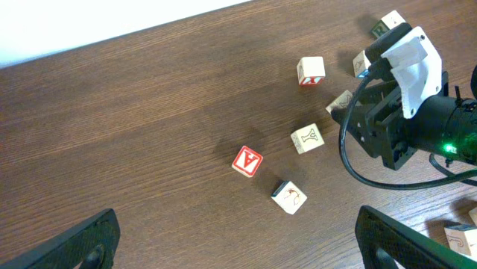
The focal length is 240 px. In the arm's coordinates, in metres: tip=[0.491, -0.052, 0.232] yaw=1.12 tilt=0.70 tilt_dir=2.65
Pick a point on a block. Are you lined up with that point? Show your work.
Block: pixel (288, 196)
Spot straight below the gripper: (230, 203)
Error right in the picture ~ 0.072 m
Error up in the picture ~ 0.009 m
Picture right, in the arm's axes = (cos(yaw), sin(yaw)) = (cos(1.12), sin(1.12)) = (0.436, 0.900)
Picture up, in the arm's axes = (-sin(yaw), cos(yaw)) = (-0.900, 0.436)
Move = error right * picture right + error up * picture up = 0.072 * (0.436, 0.900) + 0.009 * (-0.900, 0.436) = (0.023, 0.069) m
Goal = tip + move = (0.491, -0.052) + (0.023, 0.069) = (0.514, 0.017) m
Length of the move = sqrt(0.023**2 + 0.069**2) = 0.073 m
Lined up (within 0.02 m)? 0.073 >= 0.02, so no
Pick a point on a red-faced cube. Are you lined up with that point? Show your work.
Red-faced cube: pixel (310, 67)
Spot straight below the gripper: (230, 203)
Error right in the picture ~ 0.110 m
Error up in the picture ~ 0.189 m
Picture right, in the arm's axes = (cos(yaw), sin(yaw)) = (cos(1.12), sin(1.12)) = (0.436, 0.900)
Picture up, in the arm's axes = (-sin(yaw), cos(yaw)) = (-0.900, 0.436)
Move = error right * picture right + error up * picture up = 0.110 * (0.436, 0.900) + 0.189 * (-0.900, 0.436) = (-0.122, 0.181) m
Goal = tip + move = (0.491, -0.052) + (-0.122, 0.181) = (0.369, 0.129) m
Length of the move = sqrt((-0.122)**2 + 0.181**2) = 0.218 m
Lined up (within 0.02 m)? 0.218 >= 0.02, so no
